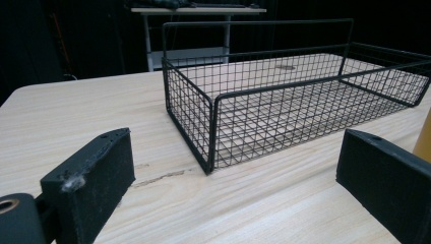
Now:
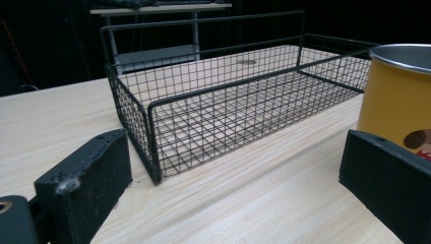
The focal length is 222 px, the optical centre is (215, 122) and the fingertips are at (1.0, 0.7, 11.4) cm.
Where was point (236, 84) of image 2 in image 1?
[283, 87]
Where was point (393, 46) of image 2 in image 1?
out of view
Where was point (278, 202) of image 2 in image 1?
[328, 204]
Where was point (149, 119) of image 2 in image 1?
[214, 110]
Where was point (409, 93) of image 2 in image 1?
out of view
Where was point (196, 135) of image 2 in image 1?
[243, 132]
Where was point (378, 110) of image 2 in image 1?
out of view
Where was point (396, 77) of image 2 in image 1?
out of view
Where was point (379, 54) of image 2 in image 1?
out of view
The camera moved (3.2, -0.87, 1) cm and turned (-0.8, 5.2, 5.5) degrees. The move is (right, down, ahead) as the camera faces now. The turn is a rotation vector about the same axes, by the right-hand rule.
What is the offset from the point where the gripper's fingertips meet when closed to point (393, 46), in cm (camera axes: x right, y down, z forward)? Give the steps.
Match in image 1: out of view, so can't triangulate
Estimated depth: about 17.4 cm
Right of the camera: about 14.2 cm
Down from the camera: about -6.0 cm
Offset = (right, down, depth) - fingertips = (14.2, -6.0, 17.4) - (1.0, 0.7, 11.4) = (13.2, -6.7, 6.0) cm
Would closing now pinch that exact spot? no
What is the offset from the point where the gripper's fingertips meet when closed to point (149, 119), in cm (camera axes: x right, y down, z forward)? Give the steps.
Match in image 1: (214, 110)
Lens distortion: small
Without the rotation = (214, 110) rotated by (0.8, -5.2, -5.5) degrees = (193, 108)
Parallax in x = 193 - 149 = 44 px
Pixels from centre = 193 - 215 = -22 px
Depth = (focal length * move right - pixels from centre * move ahead) / parallax = (222 * 3.2 - (-22) * 1) / 44 = (710.4 - (-22)) / 44 = 732.4 / 44 = 16.6 cm
Right of the camera = (x - centre x) * depth / focal length = (149 - 215) * 16.6 / 222 = -4.9 cm
Down from the camera = (y - centre y) * depth / focal length = (119 - 122) * 16.6 / 222 = -0.2 cm
Offset = (right, down, depth) - fingertips = (-4.9, -0.2, 16.6) - (1.0, 0.7, 11.4) = (-5.9, -0.9, 5.2) cm
Would closing now pinch that exact spot? no
